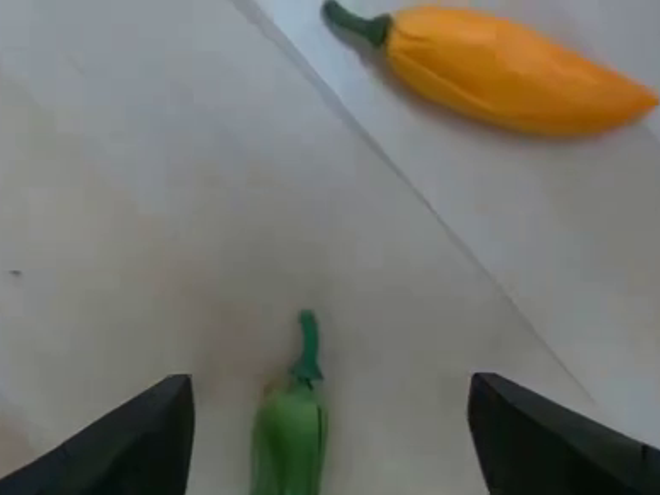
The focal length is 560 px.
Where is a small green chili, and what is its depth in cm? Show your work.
Pixel: (290, 465)
Opposite edges: (250, 455), (321, 461)
Size in the image = √((321 - 250)² + (461 - 455)²) = 71 px
True size ≈ 1.5 cm
Depth = focal length × true size / size in the image = 560 × 1.5 / 71 = 11.8 cm
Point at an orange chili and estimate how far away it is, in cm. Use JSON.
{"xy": [512, 70], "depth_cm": 9.8}
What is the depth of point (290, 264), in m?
0.112
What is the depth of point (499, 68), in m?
0.098
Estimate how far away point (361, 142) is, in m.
0.109
